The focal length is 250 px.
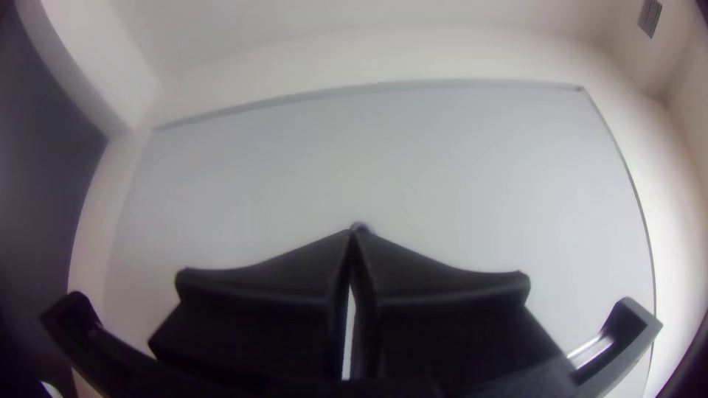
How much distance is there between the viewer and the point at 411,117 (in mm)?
671

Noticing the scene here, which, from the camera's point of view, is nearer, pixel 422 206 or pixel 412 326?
pixel 412 326

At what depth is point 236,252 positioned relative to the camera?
21.42 inches

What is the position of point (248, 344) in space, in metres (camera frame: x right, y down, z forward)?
(-0.017, 0.029, 0.032)

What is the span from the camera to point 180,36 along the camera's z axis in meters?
0.905

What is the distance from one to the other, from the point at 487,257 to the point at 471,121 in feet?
1.204

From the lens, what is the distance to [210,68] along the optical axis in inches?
39.45

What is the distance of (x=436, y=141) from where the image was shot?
0.620 metres

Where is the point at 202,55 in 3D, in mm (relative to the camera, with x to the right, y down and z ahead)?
(-763, -569, 1010)

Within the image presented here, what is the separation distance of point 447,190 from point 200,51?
1246mm

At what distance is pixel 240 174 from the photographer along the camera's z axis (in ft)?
2.171

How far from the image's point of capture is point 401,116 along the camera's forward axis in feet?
2.222

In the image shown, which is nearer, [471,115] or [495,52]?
[471,115]

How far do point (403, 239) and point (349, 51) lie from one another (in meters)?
0.683

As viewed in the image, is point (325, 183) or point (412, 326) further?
point (325, 183)

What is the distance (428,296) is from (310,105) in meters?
0.760

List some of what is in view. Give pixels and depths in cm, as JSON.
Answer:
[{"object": "pale panel", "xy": [383, 163], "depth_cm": 61.1}]

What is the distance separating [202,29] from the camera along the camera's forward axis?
89.8 cm
